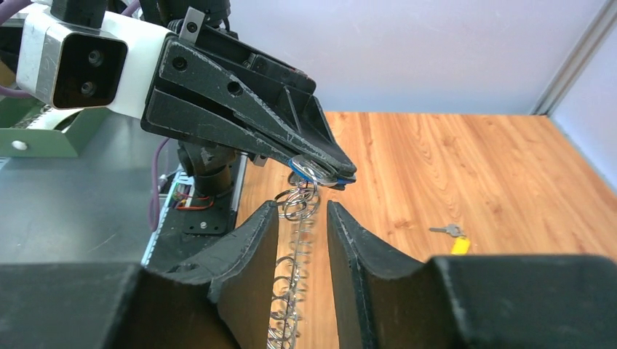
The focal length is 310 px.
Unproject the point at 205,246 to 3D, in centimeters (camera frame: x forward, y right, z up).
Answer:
(48.9, -15.7, -11.6)

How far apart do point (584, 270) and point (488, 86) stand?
0.860 metres

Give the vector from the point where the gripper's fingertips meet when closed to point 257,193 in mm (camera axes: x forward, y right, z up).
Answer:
(424, -82, -19)

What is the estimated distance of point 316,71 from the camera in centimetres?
73.3

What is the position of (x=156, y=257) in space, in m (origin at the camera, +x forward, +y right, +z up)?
(0.473, -0.228, -0.130)

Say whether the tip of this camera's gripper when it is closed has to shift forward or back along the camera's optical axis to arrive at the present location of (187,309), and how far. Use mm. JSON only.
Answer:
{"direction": "back", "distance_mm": 100}

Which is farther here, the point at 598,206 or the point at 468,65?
the point at 468,65

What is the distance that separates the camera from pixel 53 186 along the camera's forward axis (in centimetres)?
57.0

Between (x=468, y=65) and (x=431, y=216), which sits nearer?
(x=431, y=216)

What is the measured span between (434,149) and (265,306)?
2.063ft

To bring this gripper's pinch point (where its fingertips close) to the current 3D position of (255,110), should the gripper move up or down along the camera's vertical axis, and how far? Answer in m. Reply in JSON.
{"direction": "up", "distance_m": 0.054}

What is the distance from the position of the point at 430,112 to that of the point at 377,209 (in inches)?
15.40

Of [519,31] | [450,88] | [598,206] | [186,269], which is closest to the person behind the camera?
[186,269]

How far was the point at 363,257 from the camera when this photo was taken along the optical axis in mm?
82

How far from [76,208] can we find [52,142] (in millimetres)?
160

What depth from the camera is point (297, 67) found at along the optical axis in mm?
726

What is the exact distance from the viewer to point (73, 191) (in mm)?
564

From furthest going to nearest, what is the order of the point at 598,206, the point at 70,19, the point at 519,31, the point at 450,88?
the point at 450,88 > the point at 519,31 > the point at 598,206 > the point at 70,19

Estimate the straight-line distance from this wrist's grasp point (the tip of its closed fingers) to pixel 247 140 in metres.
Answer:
0.058

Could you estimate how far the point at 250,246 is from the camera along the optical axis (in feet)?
0.305

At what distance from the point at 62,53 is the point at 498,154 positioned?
734 mm

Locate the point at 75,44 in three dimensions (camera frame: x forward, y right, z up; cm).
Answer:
(15.0, -11.2, 6.2)

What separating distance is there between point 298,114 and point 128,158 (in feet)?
1.766

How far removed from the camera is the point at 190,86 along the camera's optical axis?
0.578ft

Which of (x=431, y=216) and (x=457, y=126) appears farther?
(x=457, y=126)

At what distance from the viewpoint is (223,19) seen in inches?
9.92

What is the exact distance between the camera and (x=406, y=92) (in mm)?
768
